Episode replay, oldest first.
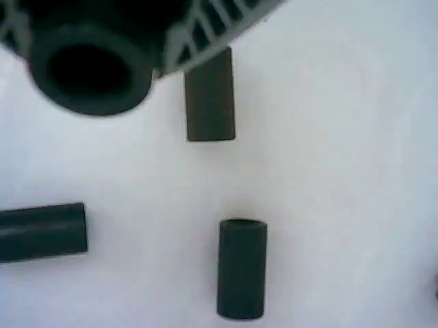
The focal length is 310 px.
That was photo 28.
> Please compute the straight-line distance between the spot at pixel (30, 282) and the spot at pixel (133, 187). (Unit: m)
0.123 metres
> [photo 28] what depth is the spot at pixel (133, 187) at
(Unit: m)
0.278 metres
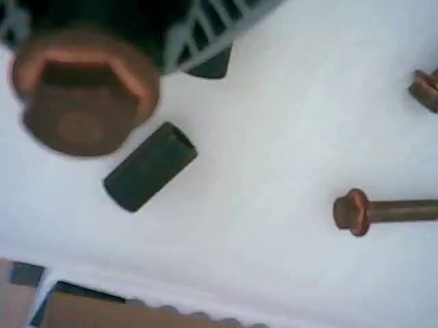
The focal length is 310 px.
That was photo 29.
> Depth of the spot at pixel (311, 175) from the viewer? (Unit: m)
0.221 metres
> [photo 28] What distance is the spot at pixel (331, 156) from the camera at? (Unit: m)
0.264 metres
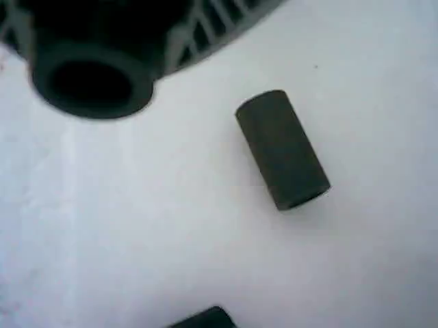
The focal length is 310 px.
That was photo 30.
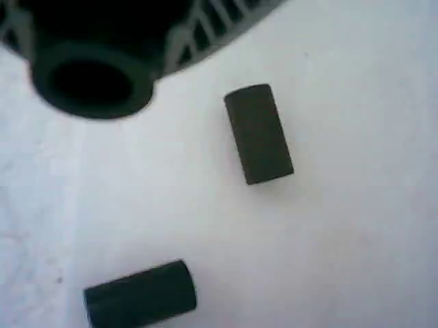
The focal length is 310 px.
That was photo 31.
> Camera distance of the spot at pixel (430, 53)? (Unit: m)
0.240 metres
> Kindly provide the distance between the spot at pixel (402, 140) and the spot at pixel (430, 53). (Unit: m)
0.070 metres
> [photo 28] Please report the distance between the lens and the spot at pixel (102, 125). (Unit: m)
0.290 metres
